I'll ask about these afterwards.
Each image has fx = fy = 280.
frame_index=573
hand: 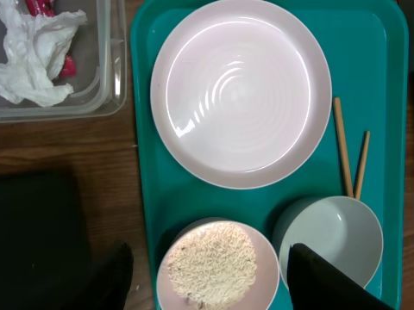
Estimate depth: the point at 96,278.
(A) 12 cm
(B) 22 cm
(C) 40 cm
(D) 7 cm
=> D
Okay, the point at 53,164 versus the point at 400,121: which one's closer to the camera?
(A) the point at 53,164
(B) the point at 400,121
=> A
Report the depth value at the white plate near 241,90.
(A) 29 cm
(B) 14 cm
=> A
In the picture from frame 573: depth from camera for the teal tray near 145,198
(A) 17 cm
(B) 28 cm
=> B
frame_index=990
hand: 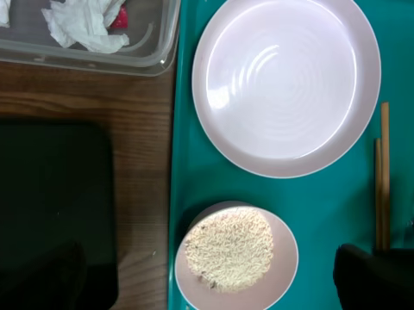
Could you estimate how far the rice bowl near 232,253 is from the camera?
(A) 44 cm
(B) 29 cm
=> B
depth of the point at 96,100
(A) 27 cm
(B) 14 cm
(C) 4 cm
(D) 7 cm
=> A
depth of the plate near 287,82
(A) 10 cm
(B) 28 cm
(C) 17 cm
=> B
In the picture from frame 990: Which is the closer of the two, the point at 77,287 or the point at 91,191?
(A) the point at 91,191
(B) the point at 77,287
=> B
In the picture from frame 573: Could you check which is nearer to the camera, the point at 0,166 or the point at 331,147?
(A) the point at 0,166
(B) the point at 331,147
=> A
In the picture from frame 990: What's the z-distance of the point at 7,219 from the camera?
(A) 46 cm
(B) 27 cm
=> B
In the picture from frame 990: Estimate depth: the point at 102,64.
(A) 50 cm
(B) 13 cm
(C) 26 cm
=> C
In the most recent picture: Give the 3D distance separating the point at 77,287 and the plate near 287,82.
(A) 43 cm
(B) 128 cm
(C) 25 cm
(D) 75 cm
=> C
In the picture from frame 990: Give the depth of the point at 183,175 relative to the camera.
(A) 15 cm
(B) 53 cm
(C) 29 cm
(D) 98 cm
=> C
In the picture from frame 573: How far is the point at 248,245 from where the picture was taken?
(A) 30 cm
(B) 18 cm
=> A
